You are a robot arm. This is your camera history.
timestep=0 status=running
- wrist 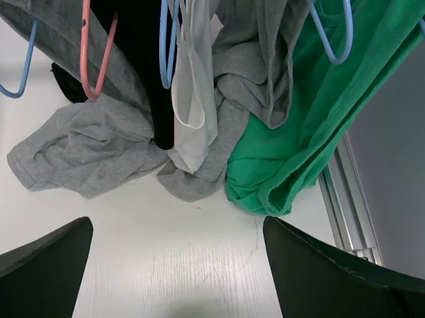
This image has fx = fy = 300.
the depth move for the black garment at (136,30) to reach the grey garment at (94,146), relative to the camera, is farther
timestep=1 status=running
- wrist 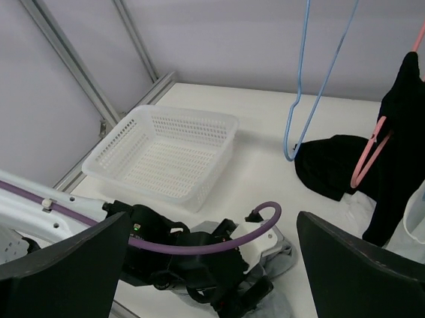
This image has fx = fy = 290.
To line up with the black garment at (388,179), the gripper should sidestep right.
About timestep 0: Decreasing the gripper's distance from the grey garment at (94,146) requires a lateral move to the left.
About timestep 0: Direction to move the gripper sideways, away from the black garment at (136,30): right.
